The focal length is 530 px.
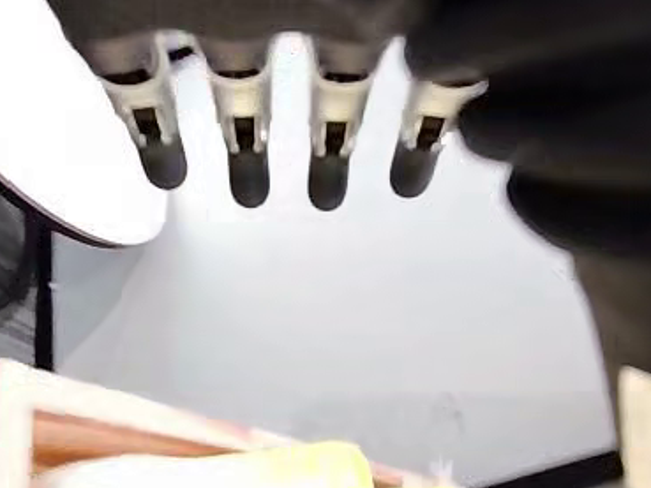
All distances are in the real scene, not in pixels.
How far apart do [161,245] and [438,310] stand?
57.2cm

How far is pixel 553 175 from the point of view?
91 millimetres

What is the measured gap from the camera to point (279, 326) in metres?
0.861

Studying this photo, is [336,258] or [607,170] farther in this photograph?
[336,258]

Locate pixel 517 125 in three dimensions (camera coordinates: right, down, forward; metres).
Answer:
(0.030, -0.018, 0.087)

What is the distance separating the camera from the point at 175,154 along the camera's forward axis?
15.6cm

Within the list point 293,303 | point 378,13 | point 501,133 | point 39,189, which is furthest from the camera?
point 293,303

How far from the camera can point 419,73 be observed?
7.9cm

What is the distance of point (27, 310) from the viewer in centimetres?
104.0

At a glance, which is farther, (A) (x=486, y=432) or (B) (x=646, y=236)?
(A) (x=486, y=432)

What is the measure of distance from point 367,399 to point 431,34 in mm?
717

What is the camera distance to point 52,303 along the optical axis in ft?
3.500

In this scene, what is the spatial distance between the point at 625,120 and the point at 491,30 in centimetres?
2.5

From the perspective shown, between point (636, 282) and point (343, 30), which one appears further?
point (636, 282)

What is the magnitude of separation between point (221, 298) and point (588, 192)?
2.868 ft

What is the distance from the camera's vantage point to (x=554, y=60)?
7.4 centimetres

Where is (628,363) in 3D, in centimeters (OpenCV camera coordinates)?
(8.5, 3.4, 14.9)

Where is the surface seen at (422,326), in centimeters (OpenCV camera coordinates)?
(14.4, 12.4, 78.3)

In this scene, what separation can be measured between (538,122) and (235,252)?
0.927 metres

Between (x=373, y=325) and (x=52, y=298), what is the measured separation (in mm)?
694

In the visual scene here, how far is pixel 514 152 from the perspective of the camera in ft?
0.310

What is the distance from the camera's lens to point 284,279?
915 millimetres

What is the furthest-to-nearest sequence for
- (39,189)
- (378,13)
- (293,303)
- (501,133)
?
(293,303) > (39,189) > (501,133) > (378,13)
